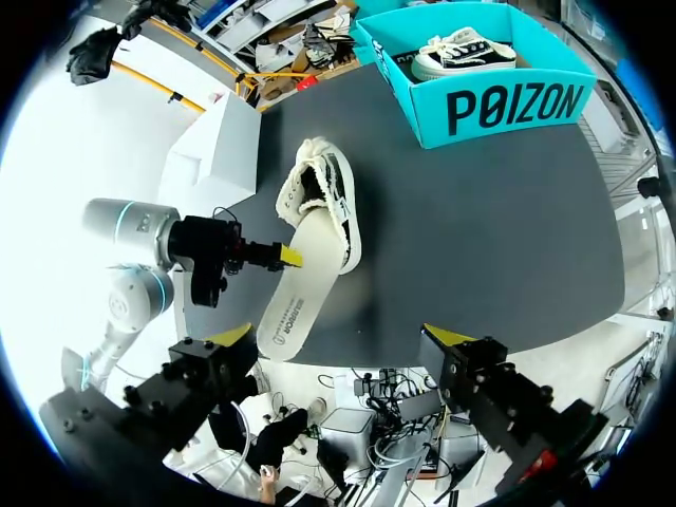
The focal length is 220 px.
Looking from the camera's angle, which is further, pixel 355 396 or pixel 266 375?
pixel 266 375

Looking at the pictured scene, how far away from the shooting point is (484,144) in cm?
29.4

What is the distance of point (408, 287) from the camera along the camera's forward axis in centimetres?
33.1

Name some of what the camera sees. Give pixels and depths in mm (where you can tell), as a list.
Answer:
- shoebox (496,99): 203 mm
- white box (222,148): 411 mm
- insole (301,290): 301 mm
- shoe (323,195)

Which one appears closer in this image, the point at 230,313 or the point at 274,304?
the point at 274,304

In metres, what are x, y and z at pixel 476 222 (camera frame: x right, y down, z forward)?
(0.211, -0.046, 0.295)

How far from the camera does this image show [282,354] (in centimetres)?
27.0

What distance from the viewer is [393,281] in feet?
1.122

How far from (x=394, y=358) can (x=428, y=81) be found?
39.9cm

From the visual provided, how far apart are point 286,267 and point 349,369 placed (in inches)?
36.37

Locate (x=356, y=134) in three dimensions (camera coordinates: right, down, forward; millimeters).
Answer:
(34, -236, 404)

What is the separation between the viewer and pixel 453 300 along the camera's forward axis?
0.298 m

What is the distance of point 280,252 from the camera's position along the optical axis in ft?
0.935

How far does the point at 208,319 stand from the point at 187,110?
1.971m

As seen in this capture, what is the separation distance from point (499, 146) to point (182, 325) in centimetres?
143.2

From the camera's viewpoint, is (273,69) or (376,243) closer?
(376,243)

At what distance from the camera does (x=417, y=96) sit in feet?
0.720

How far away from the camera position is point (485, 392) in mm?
49
